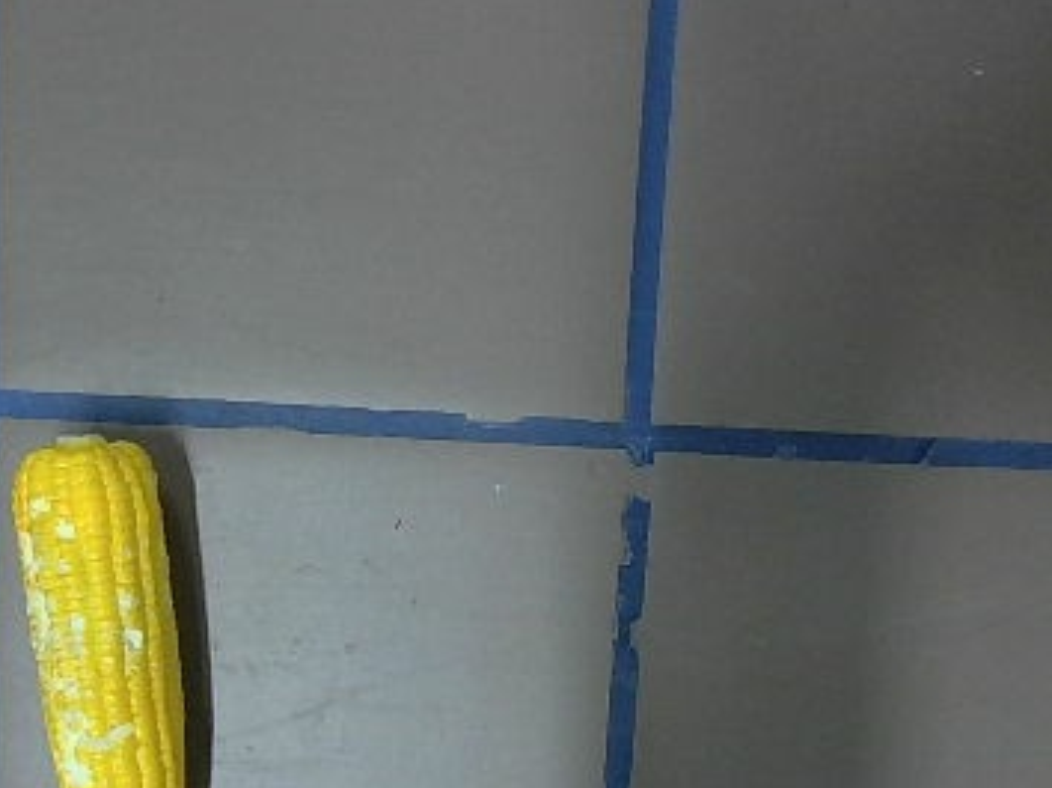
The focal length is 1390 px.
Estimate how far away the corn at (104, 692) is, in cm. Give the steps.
Actual size ~ 4.5 cm
Endpoints: (43, 701), (178, 682)
Size in pixels = sqrt((178 - 43)**2 + (701 - 682)**2) = 136 px
Distance = focal length * actual size / size in pixels = 1390 * 4.5 / 136 = 46.0 cm
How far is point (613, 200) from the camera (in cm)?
47.6
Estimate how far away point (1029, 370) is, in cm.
48.2
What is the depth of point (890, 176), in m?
0.47
